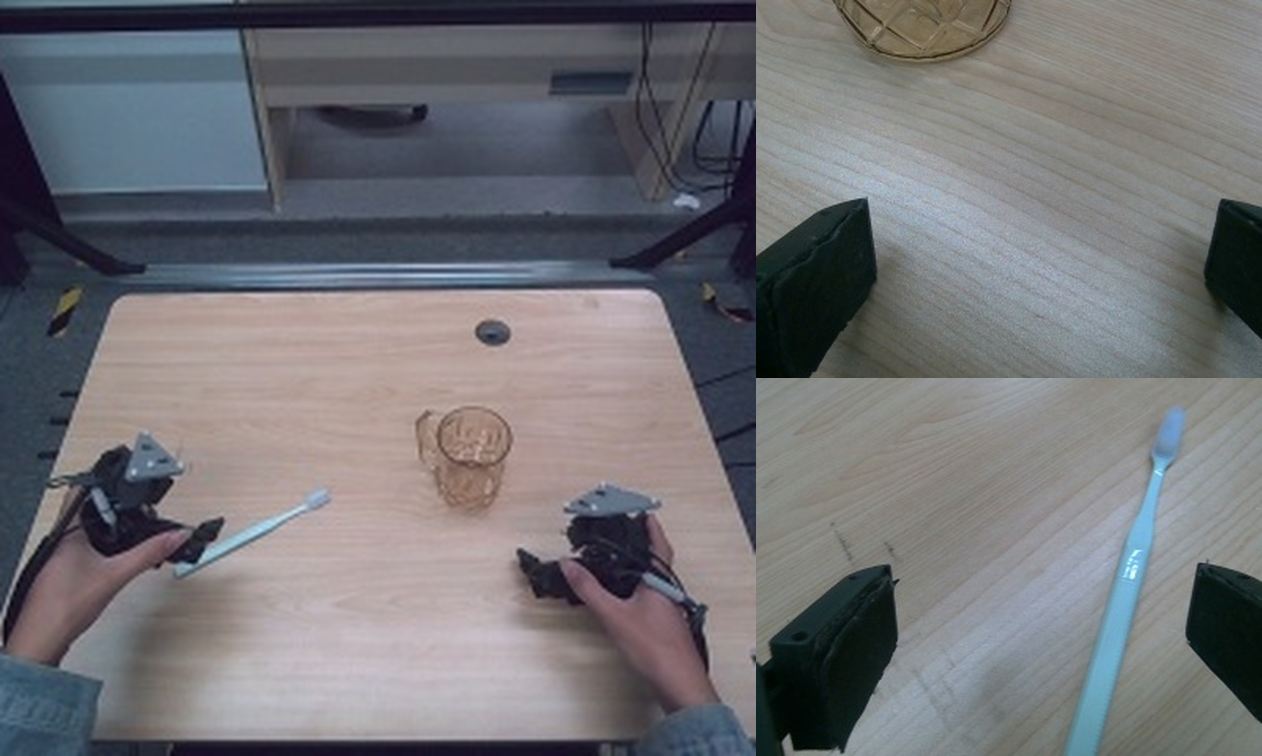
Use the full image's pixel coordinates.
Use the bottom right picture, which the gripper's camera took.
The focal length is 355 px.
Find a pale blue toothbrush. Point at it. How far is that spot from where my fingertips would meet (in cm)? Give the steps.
Where the fingertips would meet: at (1033, 585), depth: about 11.4 cm
Pale blue toothbrush: at (1130, 586), depth: about 16.6 cm
Ahead = object depth - fingertip depth = 16.6 - 11.4 = 5.2 cm
Right of the fingertips: about 5.0 cm
Down from the fingertips: about 0.4 cm
Total distance = sqrt(ahead^2 + right^2 + down^2) = sqrt(5.2^2 + 5.0^2 + 0.4^2) = 7.2 cm
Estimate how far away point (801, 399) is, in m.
0.247
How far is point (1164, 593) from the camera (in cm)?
16.6
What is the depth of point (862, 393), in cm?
24.2
